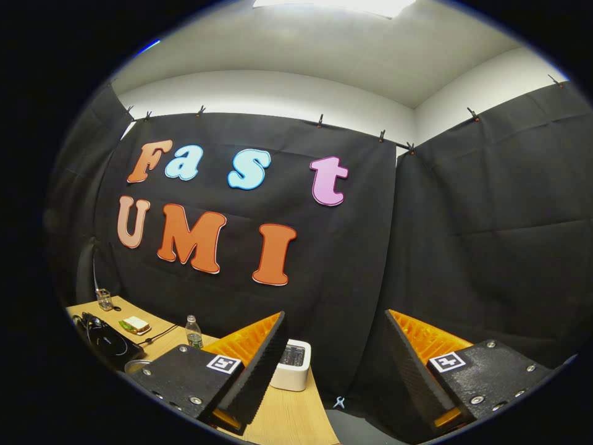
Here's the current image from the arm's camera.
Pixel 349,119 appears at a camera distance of 157 cm.
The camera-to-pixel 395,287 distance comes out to 71 cm.
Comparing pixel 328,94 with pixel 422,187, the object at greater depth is pixel 328,94.
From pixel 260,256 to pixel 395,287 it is 57 cm.
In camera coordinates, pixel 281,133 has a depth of 88 cm.
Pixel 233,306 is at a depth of 79 cm.
